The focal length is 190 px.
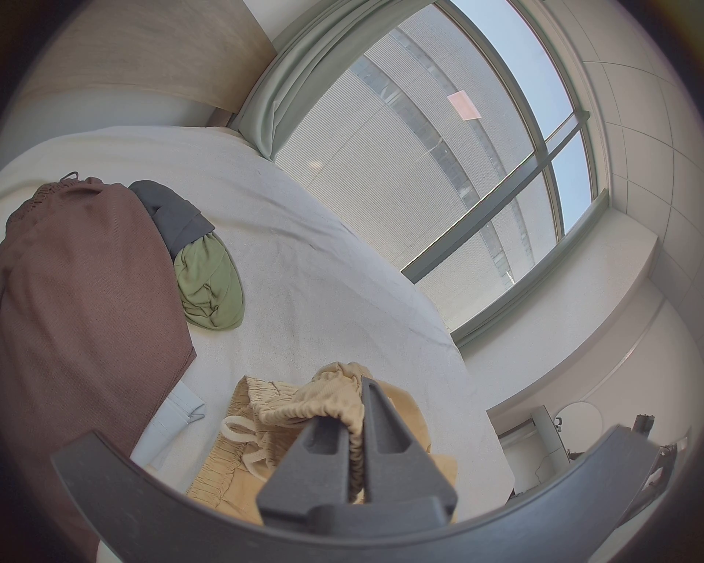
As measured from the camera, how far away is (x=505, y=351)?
1.485m

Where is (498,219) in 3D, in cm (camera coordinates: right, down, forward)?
(119.3, -51.2, 125.8)

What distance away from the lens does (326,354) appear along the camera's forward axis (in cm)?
32.5

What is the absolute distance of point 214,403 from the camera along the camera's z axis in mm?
152

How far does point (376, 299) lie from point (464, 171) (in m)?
1.226

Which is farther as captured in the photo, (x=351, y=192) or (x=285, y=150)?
(x=351, y=192)

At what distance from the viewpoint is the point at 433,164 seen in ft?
3.622

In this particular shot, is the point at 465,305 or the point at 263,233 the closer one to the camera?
the point at 263,233

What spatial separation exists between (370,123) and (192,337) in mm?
1294

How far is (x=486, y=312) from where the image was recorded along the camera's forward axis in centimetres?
166.1

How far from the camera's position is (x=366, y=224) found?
4.306 feet

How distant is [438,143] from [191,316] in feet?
4.888

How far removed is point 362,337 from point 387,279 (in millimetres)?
572

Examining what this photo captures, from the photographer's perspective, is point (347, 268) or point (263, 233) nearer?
point (263, 233)

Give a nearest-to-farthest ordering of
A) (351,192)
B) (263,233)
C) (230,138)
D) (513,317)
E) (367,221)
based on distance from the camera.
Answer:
(263,233) → (230,138) → (351,192) → (367,221) → (513,317)

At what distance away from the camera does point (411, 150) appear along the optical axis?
1.046 metres

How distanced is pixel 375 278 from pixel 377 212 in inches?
25.21

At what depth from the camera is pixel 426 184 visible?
3.882ft

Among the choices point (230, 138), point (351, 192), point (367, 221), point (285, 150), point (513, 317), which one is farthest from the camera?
point (513, 317)

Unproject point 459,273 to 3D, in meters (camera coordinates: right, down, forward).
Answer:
(0.959, -0.078, 1.539)

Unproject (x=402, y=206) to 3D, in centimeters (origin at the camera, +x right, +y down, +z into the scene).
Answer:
(36.2, -53.8, 126.4)

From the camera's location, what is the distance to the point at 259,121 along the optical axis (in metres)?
0.687

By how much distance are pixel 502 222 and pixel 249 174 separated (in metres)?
1.776
